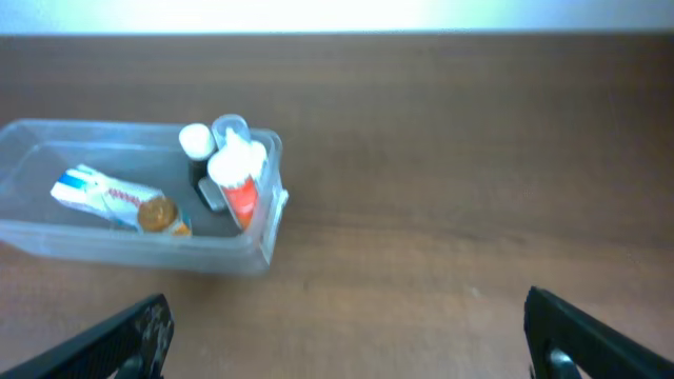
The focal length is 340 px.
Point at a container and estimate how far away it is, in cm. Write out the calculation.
Location: (132, 152)
Edges: (137, 266), (146, 124)
Span in pixels = sqrt((146 - 137)**2 + (266 - 124)**2) = 142 px
Real span ~ 15.7 cm
Distance from the camera = focal length * real span / span in pixels = 340 * 15.7 / 142 = 37.6 cm
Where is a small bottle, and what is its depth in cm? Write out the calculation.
Location: (197, 141)
Edges: (193, 123), (205, 176)
Span in pixels = sqrt((205 - 193)**2 + (176 - 123)**2) = 54 px
Real span ~ 5.5 cm
Distance from the camera = focal length * real span / span in pixels = 340 * 5.5 / 54 = 34.6 cm
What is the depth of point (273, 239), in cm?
38.5
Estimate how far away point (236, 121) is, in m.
0.30
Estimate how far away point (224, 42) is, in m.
0.63
